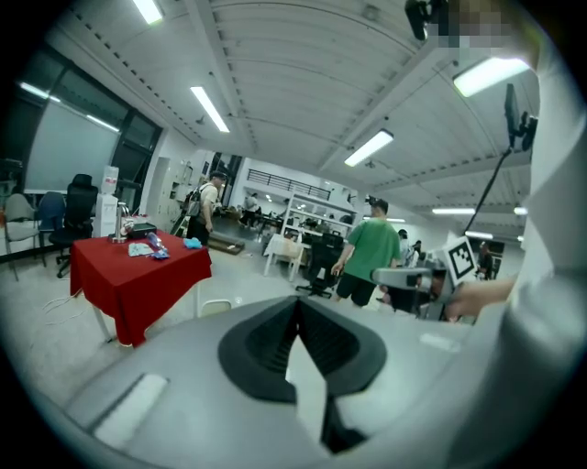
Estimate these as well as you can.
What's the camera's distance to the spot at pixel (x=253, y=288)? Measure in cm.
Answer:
approximately 207.6 centimetres
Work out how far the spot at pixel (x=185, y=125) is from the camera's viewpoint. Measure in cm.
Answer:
approximately 250.2 centimetres
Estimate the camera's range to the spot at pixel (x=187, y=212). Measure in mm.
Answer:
approximately 1581 millimetres
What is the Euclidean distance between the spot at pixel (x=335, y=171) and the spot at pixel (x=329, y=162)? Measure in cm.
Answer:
approximately 90.1 centimetres
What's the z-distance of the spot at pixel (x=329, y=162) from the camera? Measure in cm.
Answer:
approximately 327.3 centimetres
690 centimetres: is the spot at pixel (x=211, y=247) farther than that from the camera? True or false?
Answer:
false
